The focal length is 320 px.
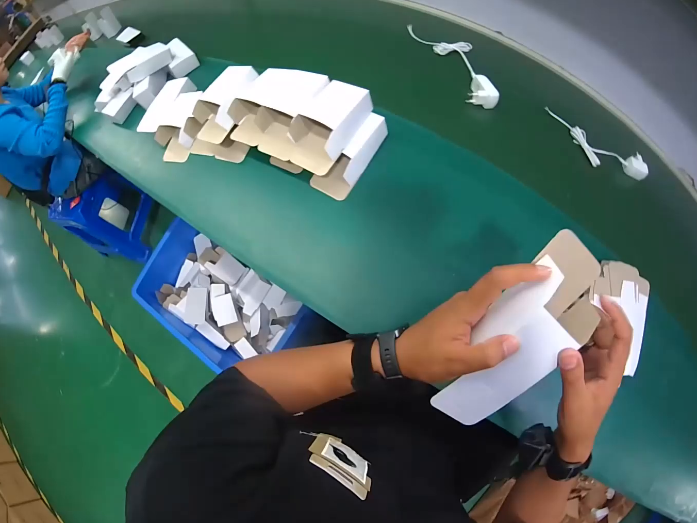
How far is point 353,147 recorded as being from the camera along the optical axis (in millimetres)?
442

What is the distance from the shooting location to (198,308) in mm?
894

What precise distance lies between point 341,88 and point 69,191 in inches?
44.29

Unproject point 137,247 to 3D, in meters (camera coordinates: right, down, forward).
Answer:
(-0.978, -0.074, 1.240)

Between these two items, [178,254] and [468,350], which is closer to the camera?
[468,350]

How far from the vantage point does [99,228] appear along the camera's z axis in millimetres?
1053

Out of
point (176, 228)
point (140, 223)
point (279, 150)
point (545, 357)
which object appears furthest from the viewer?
point (140, 223)

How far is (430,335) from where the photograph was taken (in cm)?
27.0

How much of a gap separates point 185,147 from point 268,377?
17.94 inches

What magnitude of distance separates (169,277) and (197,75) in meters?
0.735

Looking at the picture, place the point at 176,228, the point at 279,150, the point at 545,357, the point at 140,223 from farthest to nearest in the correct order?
the point at 140,223 → the point at 176,228 → the point at 279,150 → the point at 545,357

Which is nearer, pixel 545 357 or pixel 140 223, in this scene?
pixel 545 357

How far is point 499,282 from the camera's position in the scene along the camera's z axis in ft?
0.758

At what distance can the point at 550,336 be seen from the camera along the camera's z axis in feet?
0.703

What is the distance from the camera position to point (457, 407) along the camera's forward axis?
27.2 cm

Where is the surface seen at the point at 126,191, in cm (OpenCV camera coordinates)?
(-103.4, -34.7, 120.5)

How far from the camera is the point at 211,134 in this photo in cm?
48.2

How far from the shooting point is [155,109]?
51.2 centimetres

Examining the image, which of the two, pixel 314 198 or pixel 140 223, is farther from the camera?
pixel 140 223

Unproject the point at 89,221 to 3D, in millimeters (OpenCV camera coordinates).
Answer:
(-1065, -182, 982)

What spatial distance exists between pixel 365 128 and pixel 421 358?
0.341m

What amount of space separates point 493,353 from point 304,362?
18.6 cm

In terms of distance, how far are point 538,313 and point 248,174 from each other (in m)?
0.465
